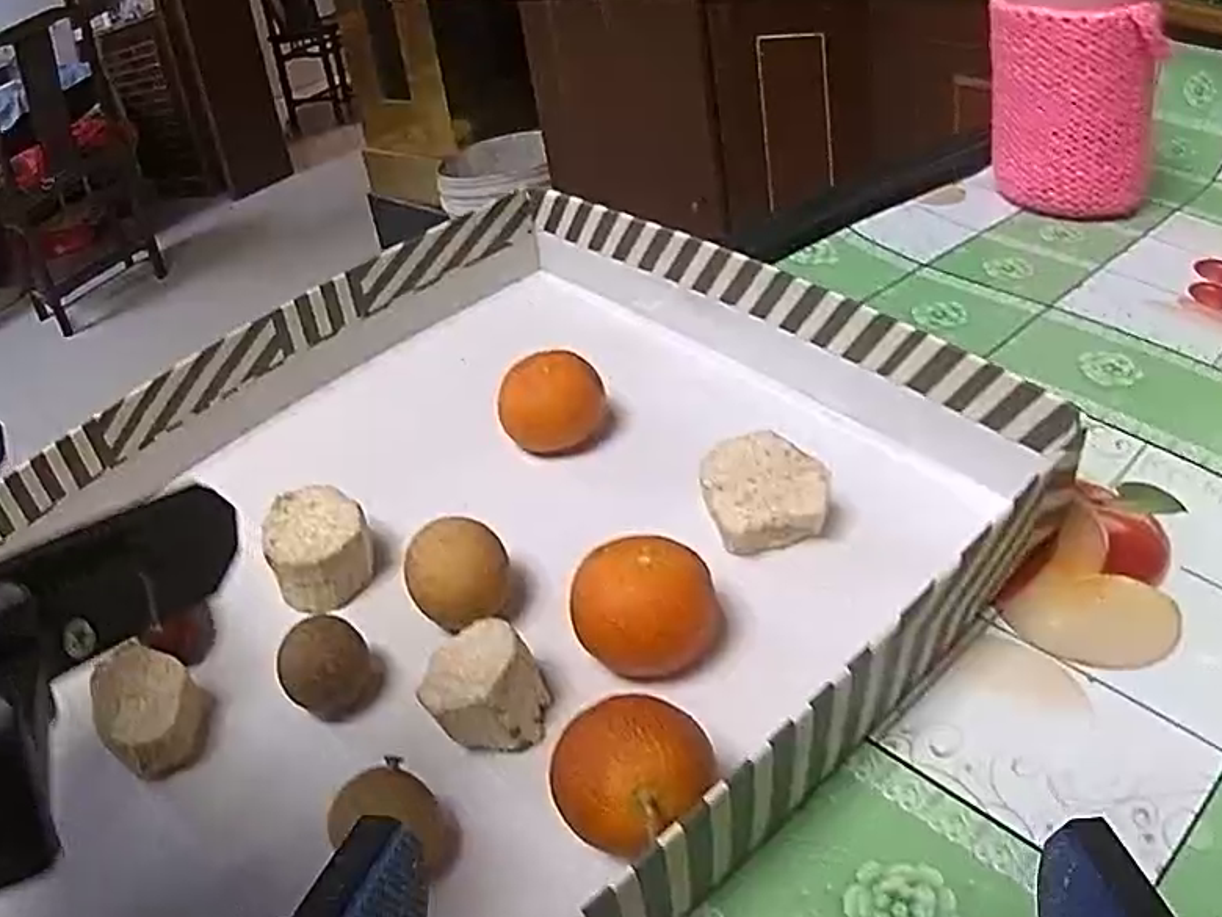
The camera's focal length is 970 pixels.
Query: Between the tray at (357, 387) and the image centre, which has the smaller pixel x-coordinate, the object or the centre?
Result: The object
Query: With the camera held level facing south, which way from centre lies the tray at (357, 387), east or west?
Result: East
